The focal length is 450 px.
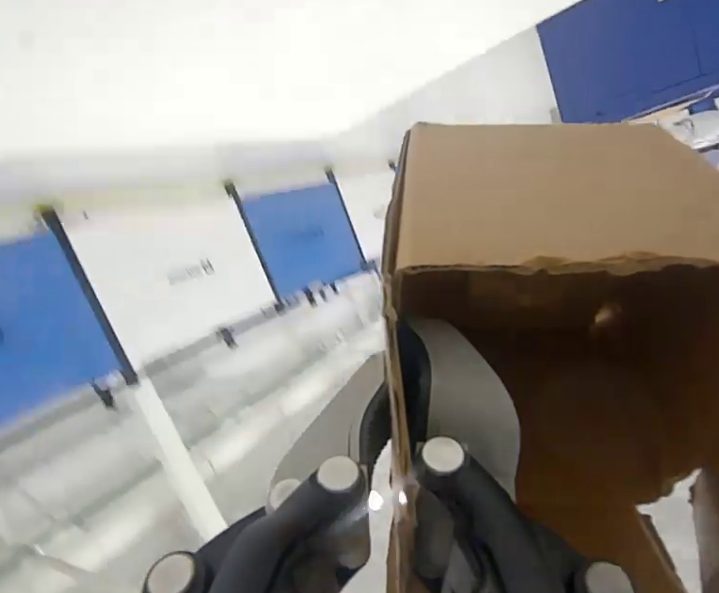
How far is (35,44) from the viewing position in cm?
28.1

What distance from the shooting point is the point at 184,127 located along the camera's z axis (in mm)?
497

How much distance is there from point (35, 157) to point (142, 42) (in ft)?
0.595

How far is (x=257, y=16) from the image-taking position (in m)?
0.351

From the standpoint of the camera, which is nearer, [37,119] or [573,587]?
[573,587]

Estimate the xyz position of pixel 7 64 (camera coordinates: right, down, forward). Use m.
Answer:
(-0.218, -0.145, 0.287)

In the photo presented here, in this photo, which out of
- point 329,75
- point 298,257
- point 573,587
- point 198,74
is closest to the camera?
point 573,587

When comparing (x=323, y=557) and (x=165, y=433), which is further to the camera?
(x=165, y=433)

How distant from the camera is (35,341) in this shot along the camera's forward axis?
268.3cm

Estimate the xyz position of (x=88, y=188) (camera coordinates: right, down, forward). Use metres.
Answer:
(-1.623, -0.659, 2.803)

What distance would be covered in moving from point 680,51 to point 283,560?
4.250 ft

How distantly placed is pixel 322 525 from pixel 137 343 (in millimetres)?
3469

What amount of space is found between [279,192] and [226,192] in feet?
2.024

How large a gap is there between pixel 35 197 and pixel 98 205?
56.7cm

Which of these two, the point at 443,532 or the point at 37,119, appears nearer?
the point at 443,532

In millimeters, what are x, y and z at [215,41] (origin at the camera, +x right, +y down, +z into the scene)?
(-107, -195, 363)

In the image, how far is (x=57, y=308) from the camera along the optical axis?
9.262ft

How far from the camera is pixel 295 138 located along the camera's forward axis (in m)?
0.708

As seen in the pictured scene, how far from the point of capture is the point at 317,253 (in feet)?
15.422

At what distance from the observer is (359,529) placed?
7.9cm

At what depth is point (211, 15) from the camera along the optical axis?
0.328m

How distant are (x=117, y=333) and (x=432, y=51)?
3094mm

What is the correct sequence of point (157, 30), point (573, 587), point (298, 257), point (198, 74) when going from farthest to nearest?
point (298, 257) → point (198, 74) → point (157, 30) → point (573, 587)
